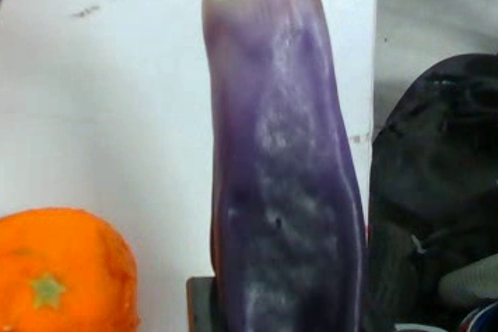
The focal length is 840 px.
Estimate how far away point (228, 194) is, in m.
0.169
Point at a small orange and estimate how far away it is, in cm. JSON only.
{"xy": [42, 301], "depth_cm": 22.5}
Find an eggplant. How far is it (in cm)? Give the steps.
Position in the image: (284, 196)
Edge pixels: (212, 173), (352, 168)
Size in pixels = √((352 − 212)² + (173 − 168)²) = 140 px
Actual size ≈ 2.8 cm
Distance from the camera = focal length × actual size / size in pixels = 840 × 2.8 / 140 = 16.8 cm
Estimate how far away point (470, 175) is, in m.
0.736
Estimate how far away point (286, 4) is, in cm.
16.8
